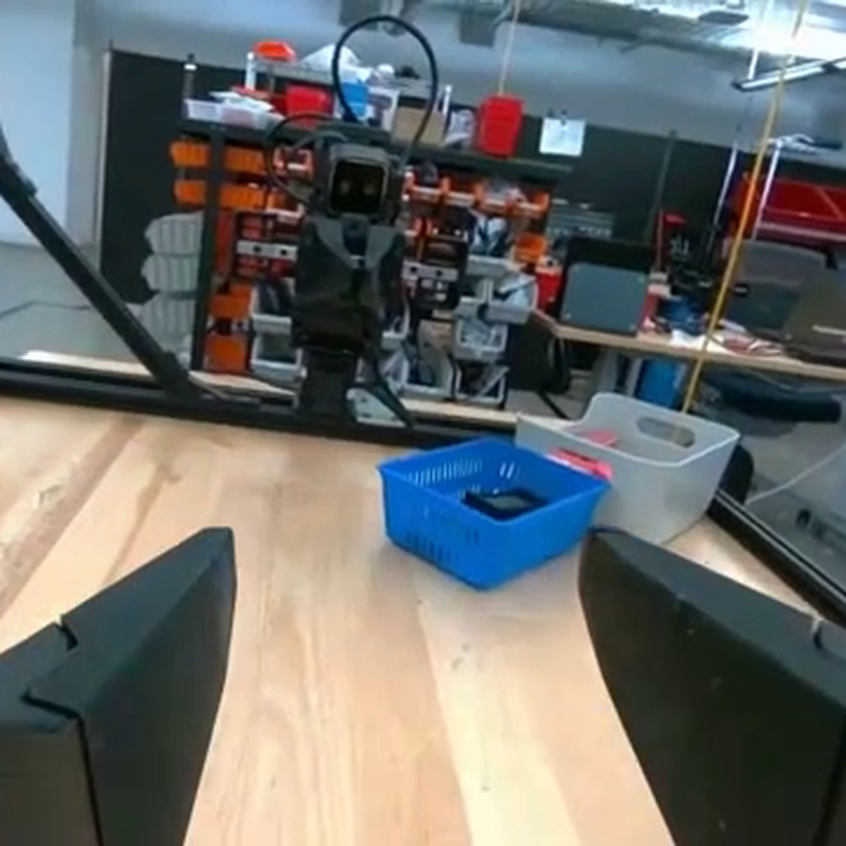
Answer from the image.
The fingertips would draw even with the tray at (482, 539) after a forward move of 337 mm.
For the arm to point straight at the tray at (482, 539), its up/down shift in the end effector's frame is 184 mm down.
